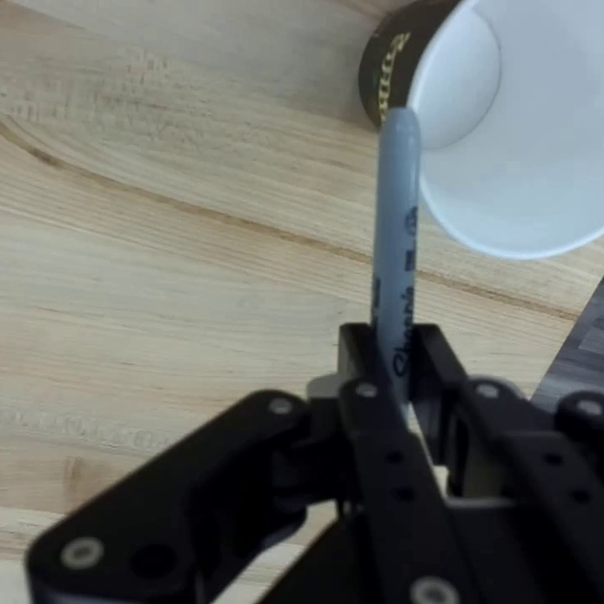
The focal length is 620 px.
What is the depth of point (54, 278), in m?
0.29
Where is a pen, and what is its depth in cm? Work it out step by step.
Position in the image: (396, 226)
Endpoints: (373, 257), (415, 259)
Size in pixels = √((415 - 373)² + (259 - 257)²) = 42 px
Real size ≈ 1.1 cm
Distance from the camera = focal length × real size / size in pixels = 620 × 1.1 / 42 = 16.2 cm
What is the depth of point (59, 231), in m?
0.28
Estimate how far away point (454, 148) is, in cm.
27.9
